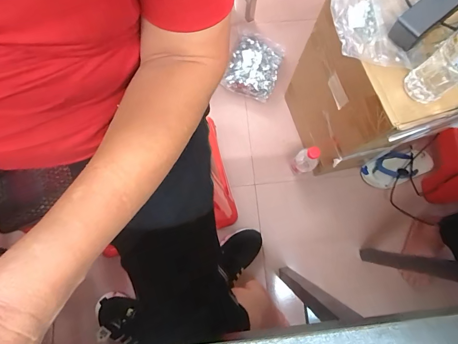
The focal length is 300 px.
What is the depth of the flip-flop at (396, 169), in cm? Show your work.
Endpoints: (363, 181), (428, 153)
Real size ≈ 22.6 cm
Apparent size = √((428 − 363)² + (181 − 153)²) = 71 px
Depth = focal length × real size ÷ apparent size = 300 × 22.6 ÷ 71 = 95.5 cm
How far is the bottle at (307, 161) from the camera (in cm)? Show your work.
Endpoints: (292, 161), (319, 161)
Real size ≈ 8.0 cm
Apparent size = 319 − 292 = 27 px
Depth = focal length × real size ÷ apparent size = 300 × 8.0 ÷ 27 = 88.9 cm
